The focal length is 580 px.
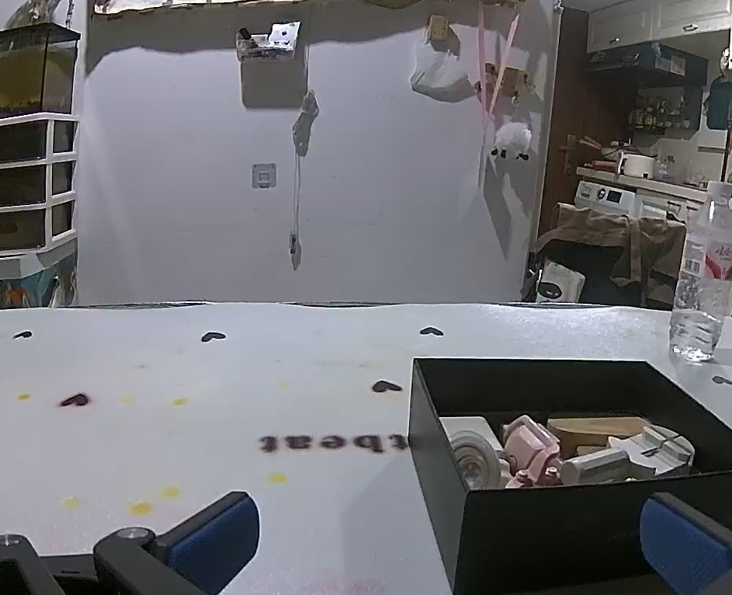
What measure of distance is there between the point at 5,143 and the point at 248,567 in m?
1.105

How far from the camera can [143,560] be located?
0.083 metres

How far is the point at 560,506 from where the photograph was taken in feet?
0.842

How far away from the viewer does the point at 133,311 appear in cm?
71.6

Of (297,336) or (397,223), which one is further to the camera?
(397,223)

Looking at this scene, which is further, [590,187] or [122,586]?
[590,187]

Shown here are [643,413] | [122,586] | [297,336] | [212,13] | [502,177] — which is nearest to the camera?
[122,586]

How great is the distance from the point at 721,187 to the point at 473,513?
1.849 feet

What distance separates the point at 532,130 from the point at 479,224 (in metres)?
0.268

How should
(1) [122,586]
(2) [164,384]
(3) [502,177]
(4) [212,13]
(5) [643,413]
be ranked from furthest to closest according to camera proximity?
1. (3) [502,177]
2. (4) [212,13]
3. (2) [164,384]
4. (5) [643,413]
5. (1) [122,586]

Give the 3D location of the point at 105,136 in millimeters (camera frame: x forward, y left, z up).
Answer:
(1242, 621, 389)

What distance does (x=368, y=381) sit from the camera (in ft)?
1.770

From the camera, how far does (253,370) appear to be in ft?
1.810

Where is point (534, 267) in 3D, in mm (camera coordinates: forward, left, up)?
(1429, -424, 80)

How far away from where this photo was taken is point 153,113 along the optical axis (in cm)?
124.4

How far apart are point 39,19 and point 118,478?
1.193 m

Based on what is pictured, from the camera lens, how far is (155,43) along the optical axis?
1.194 meters

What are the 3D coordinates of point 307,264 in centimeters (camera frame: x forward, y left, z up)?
(137.0, 14.0, 7.9)

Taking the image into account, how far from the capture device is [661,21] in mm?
2462

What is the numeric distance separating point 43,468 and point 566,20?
12.163 feet

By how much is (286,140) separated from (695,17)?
7.017 ft

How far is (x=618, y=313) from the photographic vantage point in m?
0.780
